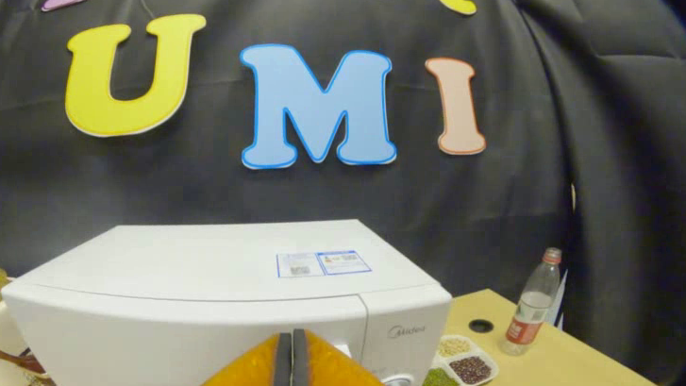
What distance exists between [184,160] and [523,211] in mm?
952

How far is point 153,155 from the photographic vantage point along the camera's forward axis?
538 mm

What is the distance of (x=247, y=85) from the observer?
0.599 metres

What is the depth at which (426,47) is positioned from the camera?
0.744 meters

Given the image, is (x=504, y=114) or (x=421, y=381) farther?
(x=504, y=114)

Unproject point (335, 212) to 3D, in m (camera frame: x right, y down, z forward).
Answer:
(-0.016, 0.051, 0.686)

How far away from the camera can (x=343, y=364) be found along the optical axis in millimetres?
115

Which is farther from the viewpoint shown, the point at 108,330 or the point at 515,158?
the point at 515,158

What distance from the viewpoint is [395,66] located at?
71.3 centimetres

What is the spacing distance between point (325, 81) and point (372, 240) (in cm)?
47.0

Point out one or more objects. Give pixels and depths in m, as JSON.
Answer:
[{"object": "upright bottle", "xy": [532, 304], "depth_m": 0.405}, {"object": "microwave", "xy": [213, 307], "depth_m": 0.194}, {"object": "small label", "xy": [327, 261], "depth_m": 0.302}, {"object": "food tray", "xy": [459, 368], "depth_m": 0.405}]

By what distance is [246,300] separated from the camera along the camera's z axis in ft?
0.686

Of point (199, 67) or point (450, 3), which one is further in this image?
point (450, 3)

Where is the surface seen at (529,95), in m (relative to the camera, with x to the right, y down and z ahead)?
(0.651, -0.367, 0.834)

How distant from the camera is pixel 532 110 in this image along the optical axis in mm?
839

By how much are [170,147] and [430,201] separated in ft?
2.064

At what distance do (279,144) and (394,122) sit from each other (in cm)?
28.7

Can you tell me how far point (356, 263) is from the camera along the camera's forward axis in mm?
295
